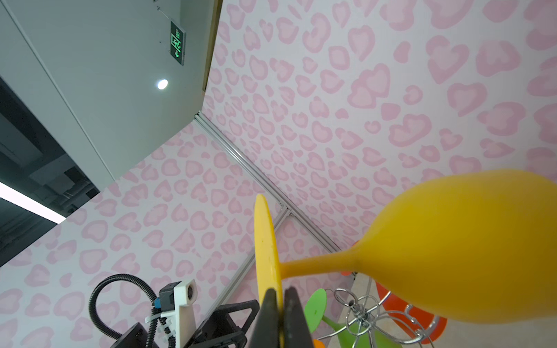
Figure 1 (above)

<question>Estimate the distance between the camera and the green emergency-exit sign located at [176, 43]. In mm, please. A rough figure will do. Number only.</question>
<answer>1966</answer>
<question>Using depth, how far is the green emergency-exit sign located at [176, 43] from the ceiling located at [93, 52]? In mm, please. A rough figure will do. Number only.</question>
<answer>604</answer>
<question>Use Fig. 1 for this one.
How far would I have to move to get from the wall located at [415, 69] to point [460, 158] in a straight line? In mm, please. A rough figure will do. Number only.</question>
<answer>212</answer>
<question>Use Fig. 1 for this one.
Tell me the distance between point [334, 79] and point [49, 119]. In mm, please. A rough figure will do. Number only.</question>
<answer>2236</answer>
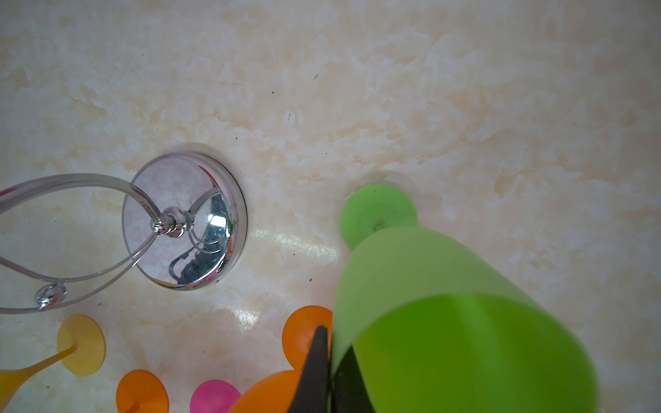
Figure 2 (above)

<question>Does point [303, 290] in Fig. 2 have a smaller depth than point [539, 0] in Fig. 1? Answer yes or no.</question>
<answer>yes</answer>
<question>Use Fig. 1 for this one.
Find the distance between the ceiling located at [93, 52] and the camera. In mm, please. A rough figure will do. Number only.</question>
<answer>1650</answer>
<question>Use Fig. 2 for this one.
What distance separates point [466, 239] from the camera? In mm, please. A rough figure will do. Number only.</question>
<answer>227</answer>
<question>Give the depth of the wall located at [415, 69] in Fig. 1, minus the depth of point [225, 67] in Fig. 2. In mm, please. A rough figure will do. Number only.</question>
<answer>198</answer>
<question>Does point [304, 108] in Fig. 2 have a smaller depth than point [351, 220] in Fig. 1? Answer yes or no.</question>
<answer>yes</answer>
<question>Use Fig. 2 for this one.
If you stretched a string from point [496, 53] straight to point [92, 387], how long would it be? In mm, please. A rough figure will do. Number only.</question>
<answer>595</answer>
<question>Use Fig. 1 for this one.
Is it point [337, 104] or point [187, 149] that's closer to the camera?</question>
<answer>point [337, 104]</answer>
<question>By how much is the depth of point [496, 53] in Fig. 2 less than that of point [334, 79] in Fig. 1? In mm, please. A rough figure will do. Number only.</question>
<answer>359</answer>
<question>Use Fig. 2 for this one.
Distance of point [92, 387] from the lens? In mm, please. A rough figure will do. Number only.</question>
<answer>302</answer>
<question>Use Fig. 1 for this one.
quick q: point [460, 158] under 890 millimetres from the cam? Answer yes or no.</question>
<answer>yes</answer>
